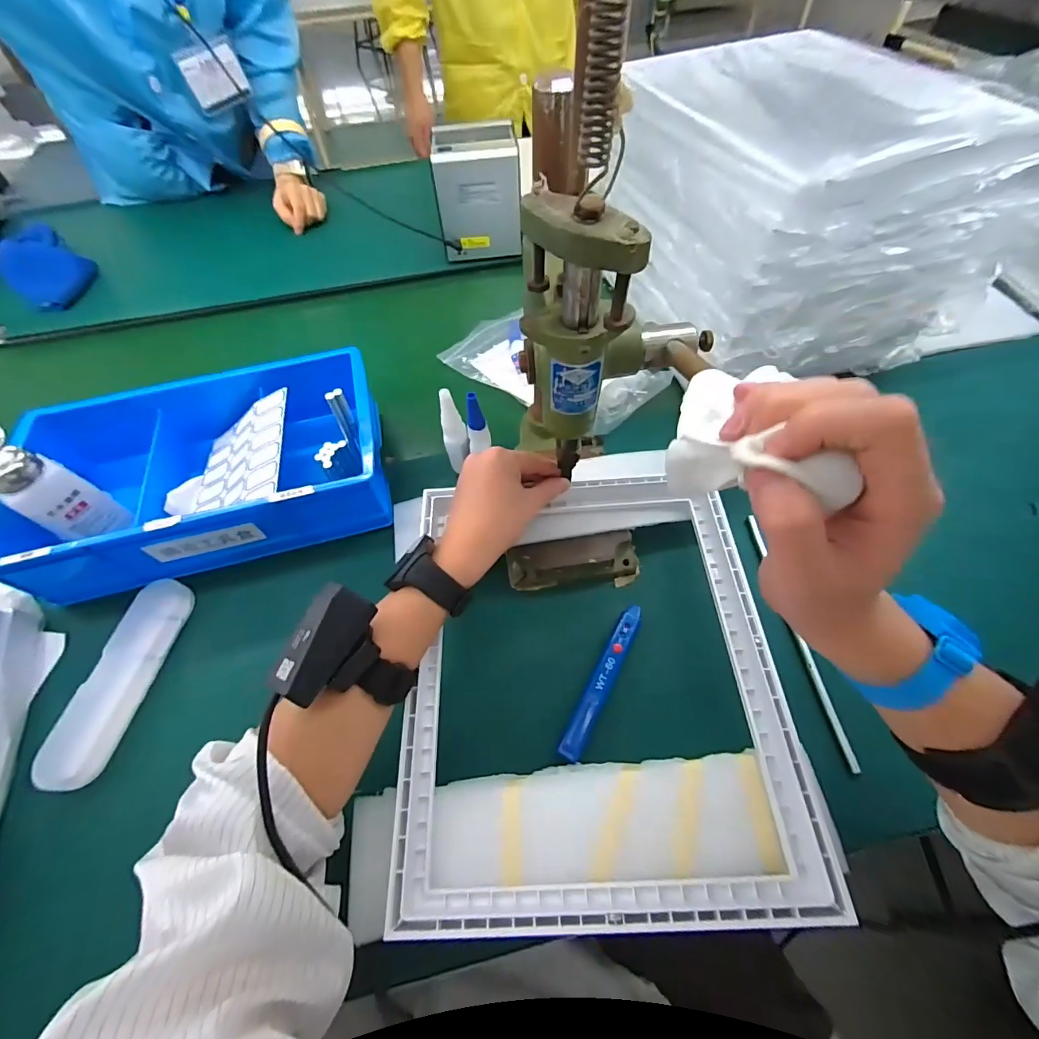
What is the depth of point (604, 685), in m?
0.382
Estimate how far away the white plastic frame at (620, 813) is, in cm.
35.4
